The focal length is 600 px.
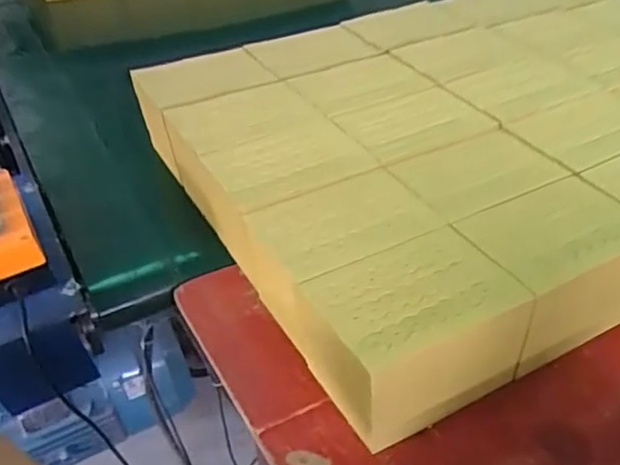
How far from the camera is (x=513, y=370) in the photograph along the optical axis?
536 mm

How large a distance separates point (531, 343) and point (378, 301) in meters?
0.16

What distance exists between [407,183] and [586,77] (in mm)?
334

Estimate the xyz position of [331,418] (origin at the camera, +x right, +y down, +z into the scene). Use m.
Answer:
(0.020, 0.169, 0.524)

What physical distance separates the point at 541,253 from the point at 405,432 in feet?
0.65

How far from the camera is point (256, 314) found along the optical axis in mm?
625

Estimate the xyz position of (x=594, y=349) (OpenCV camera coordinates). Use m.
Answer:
(0.287, 0.118, 0.575)

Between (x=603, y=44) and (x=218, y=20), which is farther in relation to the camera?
(x=218, y=20)

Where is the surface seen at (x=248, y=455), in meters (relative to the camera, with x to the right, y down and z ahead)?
(-0.123, 0.454, 1.175)

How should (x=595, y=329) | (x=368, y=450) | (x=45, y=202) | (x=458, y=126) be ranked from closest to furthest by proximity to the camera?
(x=368, y=450)
(x=595, y=329)
(x=458, y=126)
(x=45, y=202)

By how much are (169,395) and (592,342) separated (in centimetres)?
96.6

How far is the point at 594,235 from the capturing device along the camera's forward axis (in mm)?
538

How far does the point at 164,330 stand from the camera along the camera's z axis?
4.244ft

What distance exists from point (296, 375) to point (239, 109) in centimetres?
33.7

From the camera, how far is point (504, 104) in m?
0.74

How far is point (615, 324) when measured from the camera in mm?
581

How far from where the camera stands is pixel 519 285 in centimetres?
48.8

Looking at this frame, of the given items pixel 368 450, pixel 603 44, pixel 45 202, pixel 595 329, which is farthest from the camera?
pixel 603 44

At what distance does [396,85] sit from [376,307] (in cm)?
38.5

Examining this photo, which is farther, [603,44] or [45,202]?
[603,44]

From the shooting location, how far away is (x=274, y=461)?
49.4cm

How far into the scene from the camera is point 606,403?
1.718ft

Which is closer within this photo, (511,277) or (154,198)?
(511,277)
